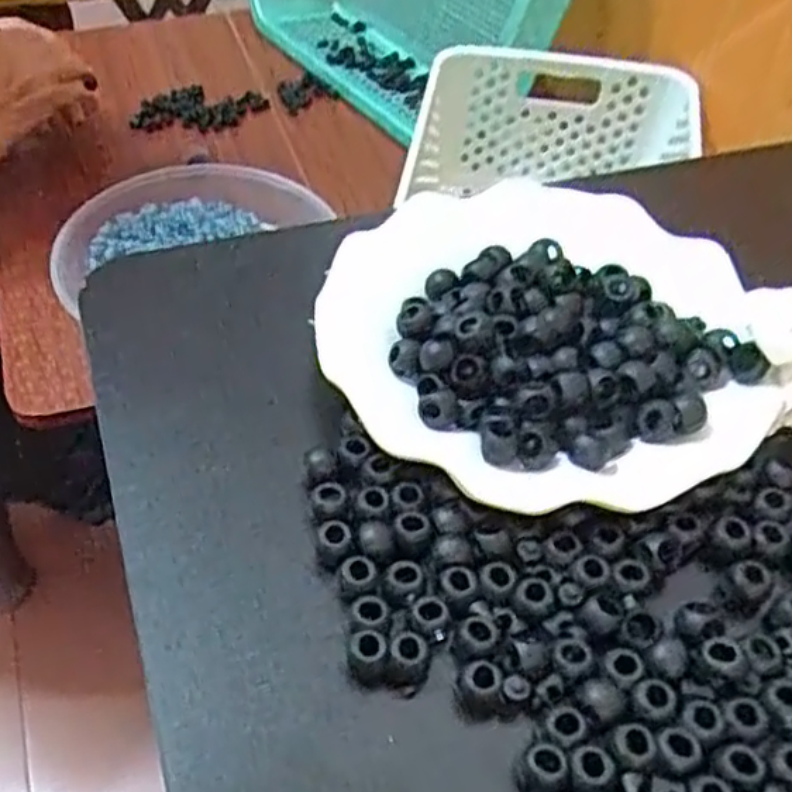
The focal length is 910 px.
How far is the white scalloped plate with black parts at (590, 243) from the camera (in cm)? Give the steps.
Edge pixels: (334, 386), (791, 389)
Physical size ≈ 18.7 cm
Apparent size = √((791 - 334)² + (389 - 386)²) = 457 px
Depth = focal length · physical size / apparent size = 910 · 18.7 / 457 = 37.2 cm
